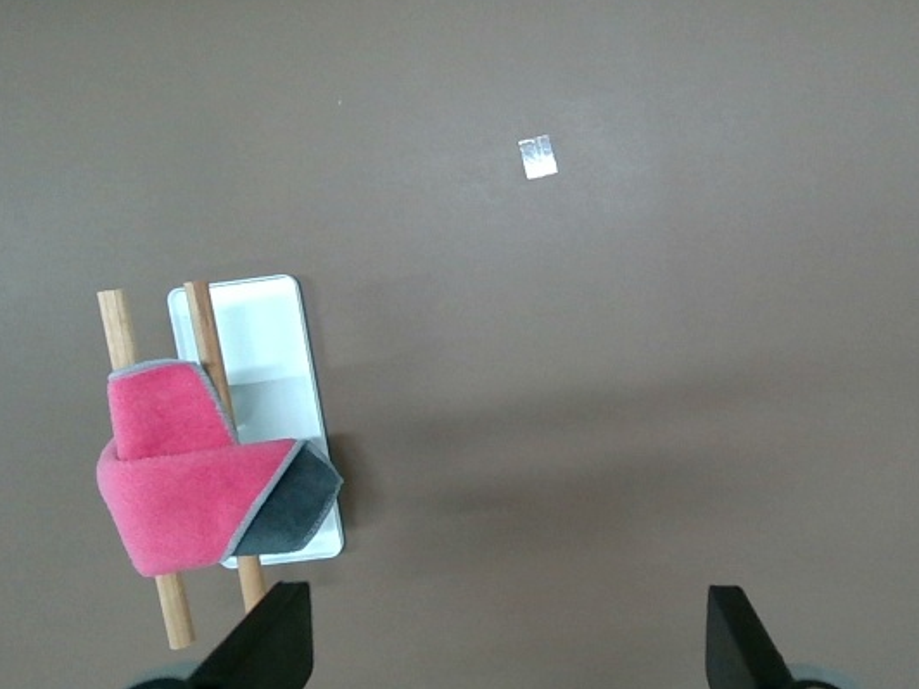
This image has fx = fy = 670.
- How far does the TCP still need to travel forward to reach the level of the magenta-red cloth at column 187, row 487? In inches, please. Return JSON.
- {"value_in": 10.3}
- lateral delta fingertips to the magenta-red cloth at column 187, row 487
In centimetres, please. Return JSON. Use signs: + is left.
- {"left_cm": 22.8}
